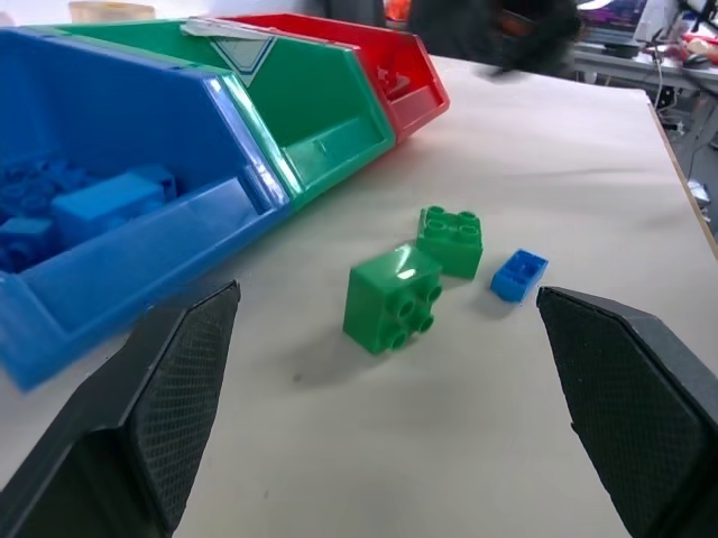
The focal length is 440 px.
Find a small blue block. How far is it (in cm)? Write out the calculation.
Position in the image: (512, 283)
Edge pixels: (504, 264), (533, 286)
Size in pixels = sqrt((533 - 504)**2 + (286 - 264)**2) = 36 px
Real size ~ 1.8 cm
Depth = focal length * real size / size in pixels = 440 * 1.8 / 36 = 22.0 cm
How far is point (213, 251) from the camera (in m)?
0.160
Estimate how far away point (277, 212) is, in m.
0.188
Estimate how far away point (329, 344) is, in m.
0.171
